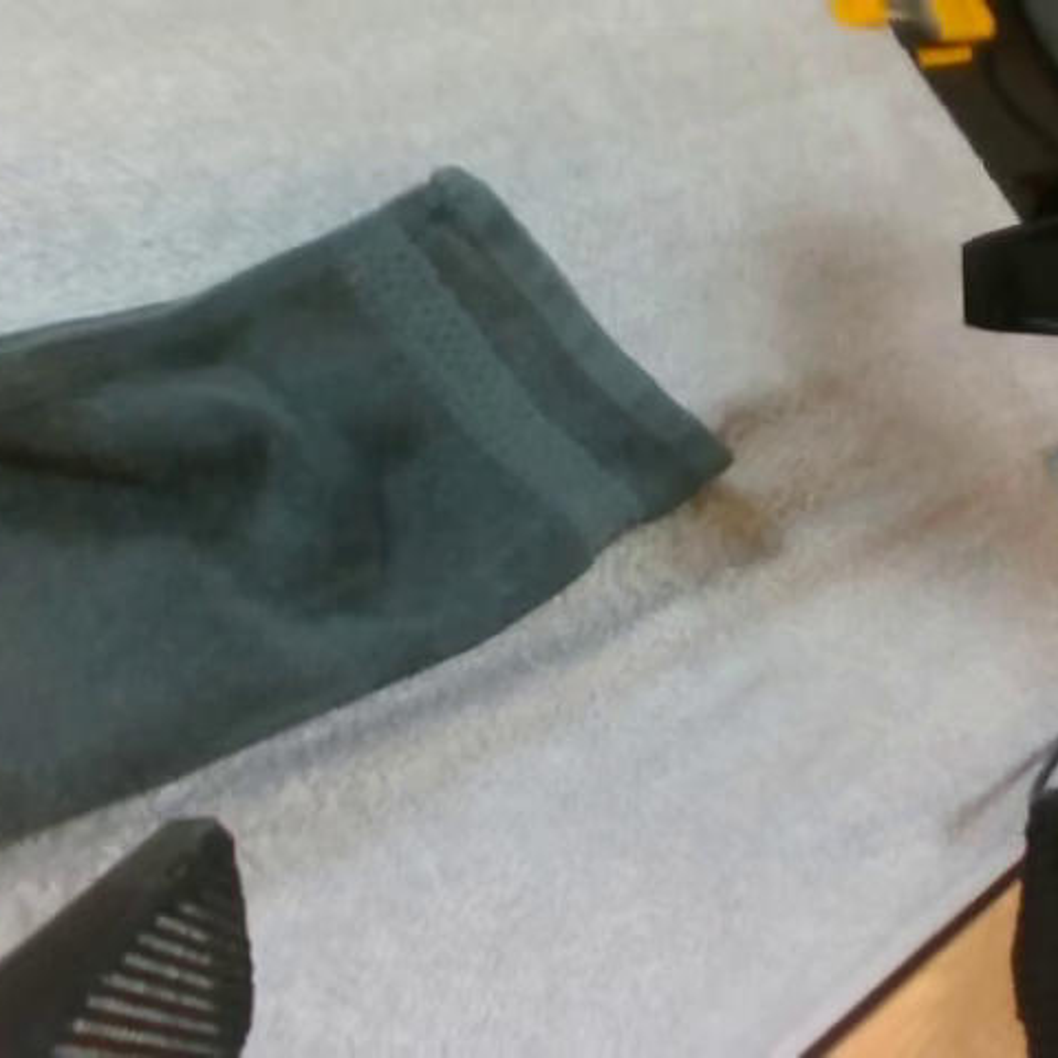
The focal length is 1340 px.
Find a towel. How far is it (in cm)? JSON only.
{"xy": [155, 534], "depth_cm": 39.6}
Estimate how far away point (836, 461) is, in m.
0.543
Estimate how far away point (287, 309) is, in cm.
44.7
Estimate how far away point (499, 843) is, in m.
0.411
